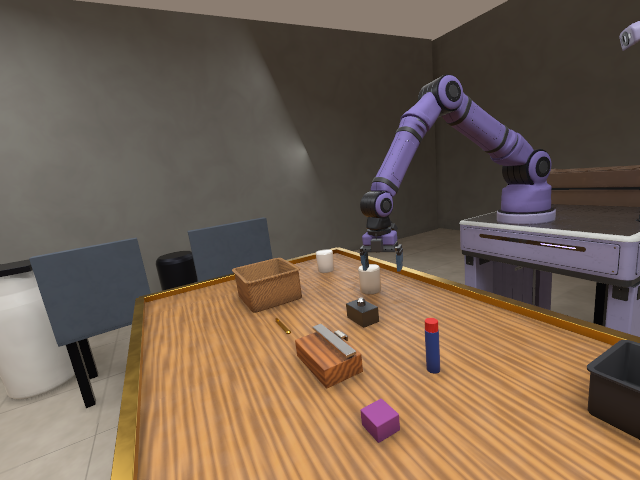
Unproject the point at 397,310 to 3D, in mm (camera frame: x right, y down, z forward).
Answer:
(251, 228, 1020)

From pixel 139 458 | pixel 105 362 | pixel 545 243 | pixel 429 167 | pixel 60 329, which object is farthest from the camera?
pixel 429 167

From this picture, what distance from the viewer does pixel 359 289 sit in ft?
4.039

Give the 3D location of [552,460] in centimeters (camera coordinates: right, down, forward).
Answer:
(35.4, 33.6, 47.9)

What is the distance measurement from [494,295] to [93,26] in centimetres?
398.5

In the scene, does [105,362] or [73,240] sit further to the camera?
[73,240]

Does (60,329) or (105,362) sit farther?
(105,362)

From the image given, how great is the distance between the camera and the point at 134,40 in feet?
10.260

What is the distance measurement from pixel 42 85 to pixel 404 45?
4.424 metres

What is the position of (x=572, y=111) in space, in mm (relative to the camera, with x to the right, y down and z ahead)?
(2845, -1448, 3547)

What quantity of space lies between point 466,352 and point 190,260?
274.4 cm

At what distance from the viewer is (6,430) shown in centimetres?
179.3

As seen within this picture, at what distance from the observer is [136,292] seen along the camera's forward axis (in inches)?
76.04

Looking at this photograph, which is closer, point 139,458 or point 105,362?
point 139,458

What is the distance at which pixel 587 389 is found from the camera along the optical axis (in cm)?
60.7

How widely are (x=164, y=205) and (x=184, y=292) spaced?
2.371 meters

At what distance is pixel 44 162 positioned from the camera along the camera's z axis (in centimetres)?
293.4

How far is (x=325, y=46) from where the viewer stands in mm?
4076

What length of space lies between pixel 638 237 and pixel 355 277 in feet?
2.947

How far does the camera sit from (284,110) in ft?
12.916

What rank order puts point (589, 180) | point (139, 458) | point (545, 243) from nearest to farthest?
point (139, 458)
point (545, 243)
point (589, 180)

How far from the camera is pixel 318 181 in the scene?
4293 mm

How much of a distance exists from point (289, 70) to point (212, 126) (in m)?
1.214
